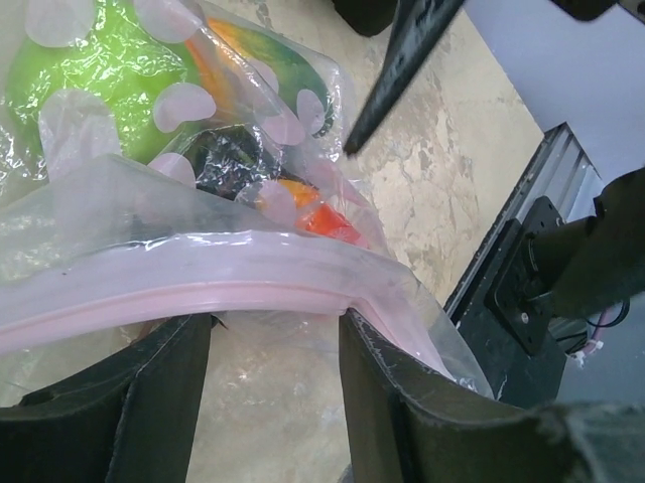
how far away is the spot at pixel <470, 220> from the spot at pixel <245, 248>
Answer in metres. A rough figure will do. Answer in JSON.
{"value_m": 0.34}
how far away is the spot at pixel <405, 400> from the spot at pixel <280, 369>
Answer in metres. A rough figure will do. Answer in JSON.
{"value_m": 0.18}
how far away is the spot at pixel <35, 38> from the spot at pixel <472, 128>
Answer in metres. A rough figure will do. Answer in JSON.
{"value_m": 0.43}
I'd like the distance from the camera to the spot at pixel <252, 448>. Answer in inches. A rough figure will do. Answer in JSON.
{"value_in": 9}
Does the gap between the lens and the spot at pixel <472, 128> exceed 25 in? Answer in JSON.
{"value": false}
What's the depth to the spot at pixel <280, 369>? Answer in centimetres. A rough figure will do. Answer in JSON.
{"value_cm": 24}
